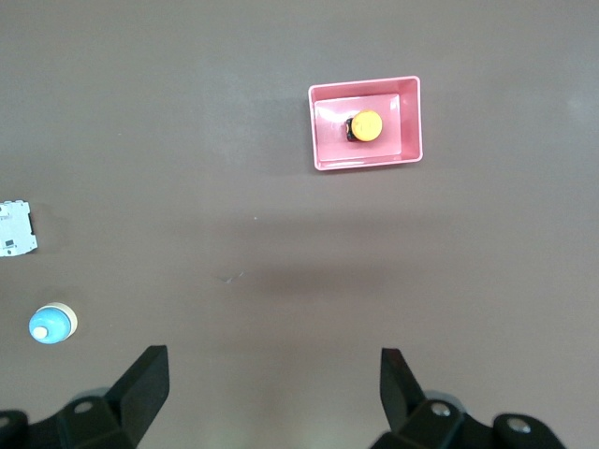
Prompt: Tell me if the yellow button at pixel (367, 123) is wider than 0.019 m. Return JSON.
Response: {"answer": true}

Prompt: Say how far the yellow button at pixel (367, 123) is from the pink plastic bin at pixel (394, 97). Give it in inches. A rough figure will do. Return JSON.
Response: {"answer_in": 4}

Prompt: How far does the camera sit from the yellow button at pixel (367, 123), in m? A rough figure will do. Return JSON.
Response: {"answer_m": 0.46}

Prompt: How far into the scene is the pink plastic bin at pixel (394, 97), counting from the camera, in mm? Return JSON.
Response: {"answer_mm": 528}

